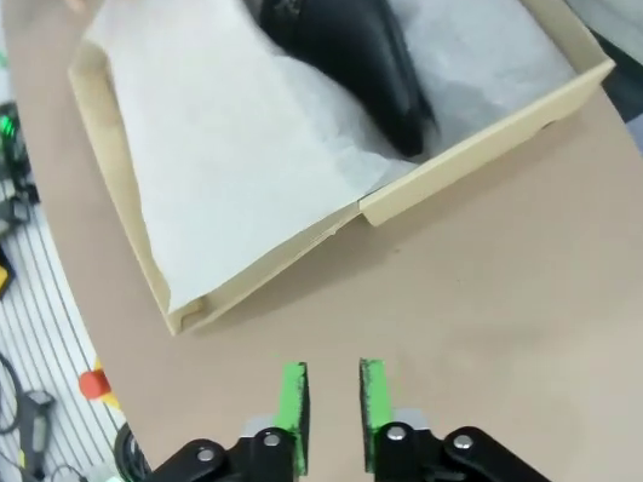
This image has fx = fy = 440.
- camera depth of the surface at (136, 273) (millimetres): 428
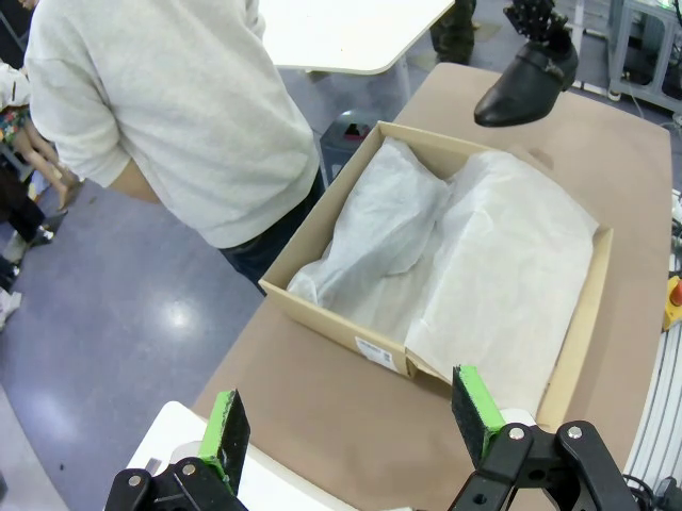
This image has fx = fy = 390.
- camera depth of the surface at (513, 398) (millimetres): 422
